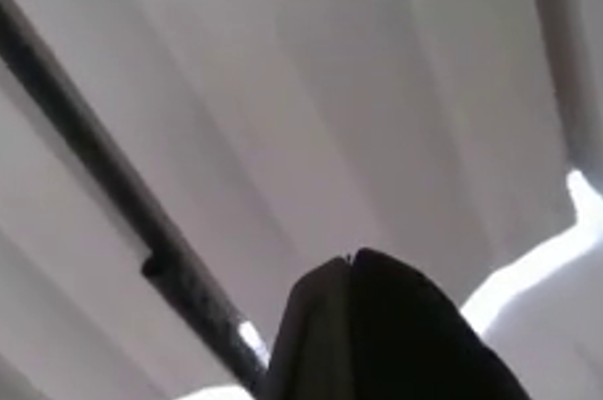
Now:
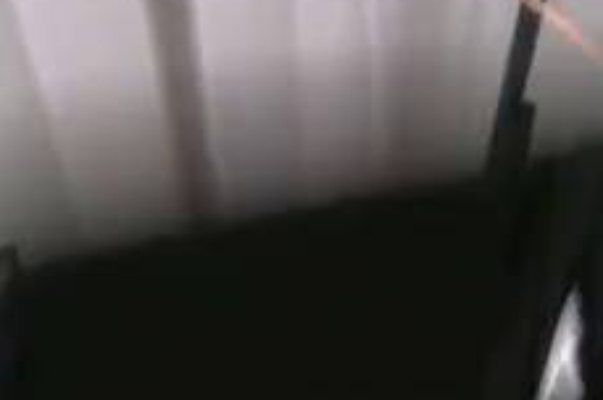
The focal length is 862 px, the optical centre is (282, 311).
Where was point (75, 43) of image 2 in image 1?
out of view
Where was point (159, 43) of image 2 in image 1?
out of view
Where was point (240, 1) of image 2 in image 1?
out of view
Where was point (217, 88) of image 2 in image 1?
out of view
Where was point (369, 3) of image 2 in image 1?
out of view
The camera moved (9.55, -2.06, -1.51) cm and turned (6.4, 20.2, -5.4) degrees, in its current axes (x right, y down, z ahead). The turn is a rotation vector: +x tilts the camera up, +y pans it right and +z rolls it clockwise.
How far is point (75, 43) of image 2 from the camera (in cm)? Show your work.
In image 1: out of view, so can't triangulate
Depth ≈ 92.9 cm
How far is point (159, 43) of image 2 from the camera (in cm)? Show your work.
In image 1: out of view, so can't triangulate
Depth ≈ 97.2 cm
